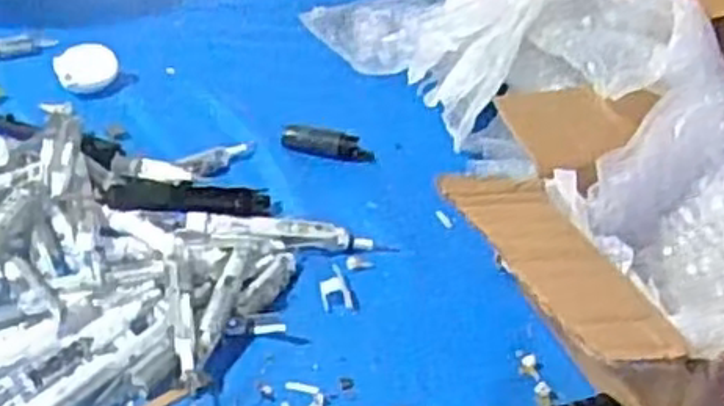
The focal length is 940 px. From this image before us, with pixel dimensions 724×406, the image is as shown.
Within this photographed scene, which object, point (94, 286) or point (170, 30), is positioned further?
point (170, 30)

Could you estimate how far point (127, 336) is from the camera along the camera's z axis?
0.615 m

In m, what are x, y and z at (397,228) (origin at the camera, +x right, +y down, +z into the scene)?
(0.028, 0.021, 0.768)

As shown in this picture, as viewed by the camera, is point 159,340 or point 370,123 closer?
point 159,340

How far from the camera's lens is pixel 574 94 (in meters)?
0.801

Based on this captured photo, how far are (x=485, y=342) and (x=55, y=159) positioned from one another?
36.1cm

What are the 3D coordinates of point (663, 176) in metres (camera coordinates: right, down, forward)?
(0.213, -0.018, 0.685)

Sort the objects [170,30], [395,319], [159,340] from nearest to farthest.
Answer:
[159,340] → [395,319] → [170,30]

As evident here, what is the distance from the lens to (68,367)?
0.586 m

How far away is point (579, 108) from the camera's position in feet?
2.558

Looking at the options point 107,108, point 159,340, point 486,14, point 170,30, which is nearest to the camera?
point 159,340

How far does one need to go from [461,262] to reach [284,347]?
0.557 ft

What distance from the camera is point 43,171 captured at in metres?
0.727

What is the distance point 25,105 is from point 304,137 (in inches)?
10.99

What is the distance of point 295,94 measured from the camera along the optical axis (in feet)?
3.106

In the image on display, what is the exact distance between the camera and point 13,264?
0.663m

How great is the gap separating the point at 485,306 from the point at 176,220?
244 mm

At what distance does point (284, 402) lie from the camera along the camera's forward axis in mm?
601

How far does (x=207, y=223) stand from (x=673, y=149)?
34.4 cm

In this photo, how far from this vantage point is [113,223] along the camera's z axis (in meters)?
0.704

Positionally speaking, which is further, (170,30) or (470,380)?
(170,30)

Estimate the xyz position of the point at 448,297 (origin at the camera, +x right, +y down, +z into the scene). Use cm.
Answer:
(6.4, 7.0, 70.5)
